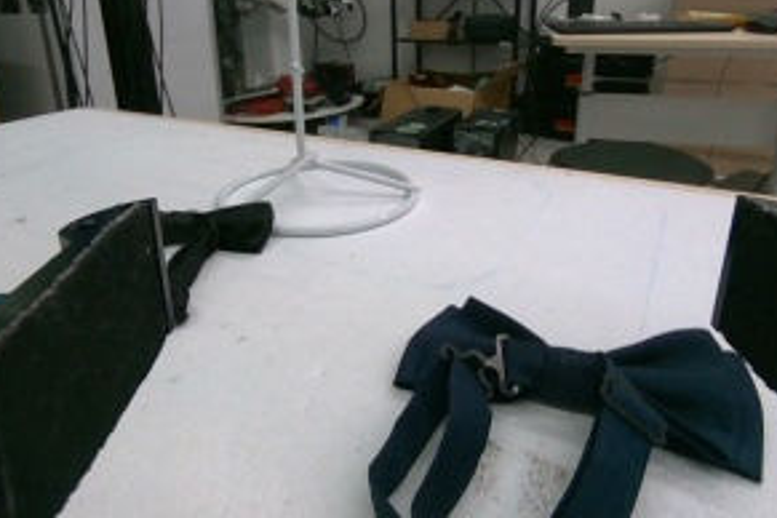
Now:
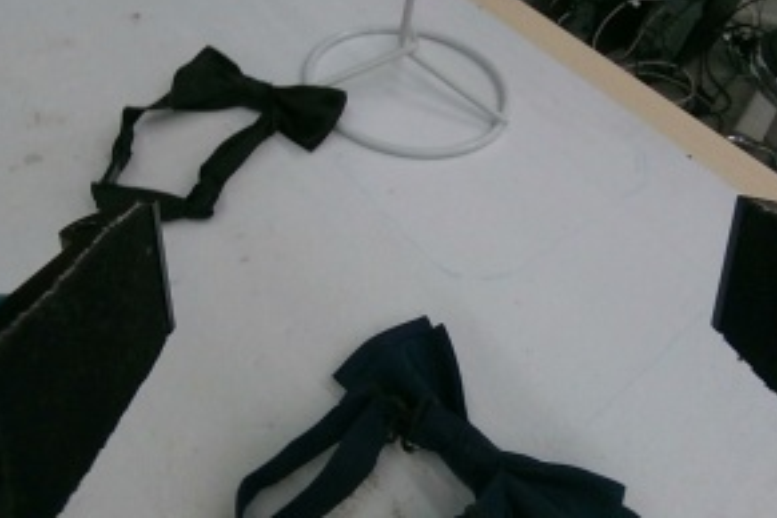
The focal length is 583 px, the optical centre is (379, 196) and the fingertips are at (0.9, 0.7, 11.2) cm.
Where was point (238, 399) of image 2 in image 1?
[308, 439]
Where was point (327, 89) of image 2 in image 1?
[251, 204]
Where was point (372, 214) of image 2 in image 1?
[346, 273]
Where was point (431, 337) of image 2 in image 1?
[469, 312]
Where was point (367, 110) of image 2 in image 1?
[294, 218]
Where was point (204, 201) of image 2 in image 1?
[177, 302]
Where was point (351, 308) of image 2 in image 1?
[374, 336]
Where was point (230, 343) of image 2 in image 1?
[269, 400]
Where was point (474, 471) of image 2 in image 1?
[584, 380]
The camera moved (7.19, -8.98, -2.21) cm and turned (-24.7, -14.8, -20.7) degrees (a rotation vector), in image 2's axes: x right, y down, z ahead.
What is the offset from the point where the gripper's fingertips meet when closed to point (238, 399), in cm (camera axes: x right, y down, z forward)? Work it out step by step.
Match in image 1: (308, 439)
Lens distortion: small
Corrected for the turn = (308, 439) rotated by (24.7, 14.8, 20.7) degrees = (427, 167)
Disparity in y = 167 − 399 = -232 px
Pixels from centre = 167 − 196 = -29 px
Depth = (focal length × move down − pixels from centre × move ahead) ÷ disparity = (583 × (-8.98) − (-29) × (-2.21)) ÷ (-232) = (-5235.34 − 64.09) ÷ (-232) = -5299.43 ÷ (-232) = 22.8 cm
Right of the camera = (x − centre x) × depth ÷ focal length = (238 − 379) × 22.8 ÷ 583 = -5.5 cm
Down from the camera = (y − centre y) × depth ÷ focal length = (399 − 196) × 22.8 ÷ 583 = 7.9 cm
Offset = (right, down, depth) − fingertips = (-5.5, 7.9, 22.8) − (0.9, 0.7, 11.2) = (-6.4, 7.2, 11.6) cm
Between the fingers? no
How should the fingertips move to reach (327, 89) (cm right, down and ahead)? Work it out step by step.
Match in image 1: (251, 204)
Lens distortion: small
Corrected for the turn = (251, 204) rotated by (24.7, 14.8, 20.7) degrees = (452, -79)
Disparity in y = -79 − 89 = -168 px
Pixels from centre = -79 − 196 = -275 px
Depth = (focal length × move down − pixels from centre × move ahead) ÷ disparity = (583 × (-8.98) − (-275) × (-2.21)) ÷ (-168) = (-5235.34 − 607.75) ÷ (-168) = -5843.09 ÷ (-168) = 34.8 cm
Right of the camera = (x − centre x) × depth ÷ focal length = (327 − 379) × 34.8 ÷ 583 = -3.1 cm
Down from the camera = (y − centre y) × depth ÷ focal length = (89 − 196) × 34.8 ÷ 583 = -6.4 cm
Offset = (right, down, depth) − fingertips = (-3.1, -6.4, 34.8) − (0.9, 0.7, 11.2) = (-4.0, -7.1, 23.6) cm
Between the fingers? no
